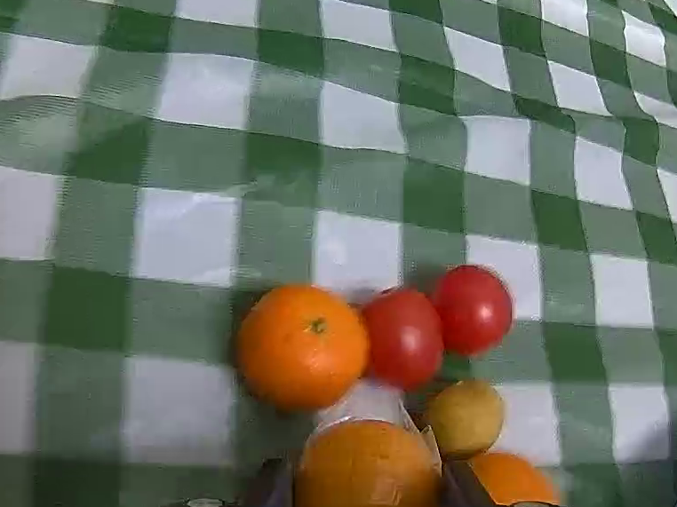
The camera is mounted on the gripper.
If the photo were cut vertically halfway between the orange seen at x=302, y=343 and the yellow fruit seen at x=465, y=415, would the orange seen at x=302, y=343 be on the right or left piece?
Left
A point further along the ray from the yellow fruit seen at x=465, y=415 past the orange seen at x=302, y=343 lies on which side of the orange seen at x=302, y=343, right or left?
Left
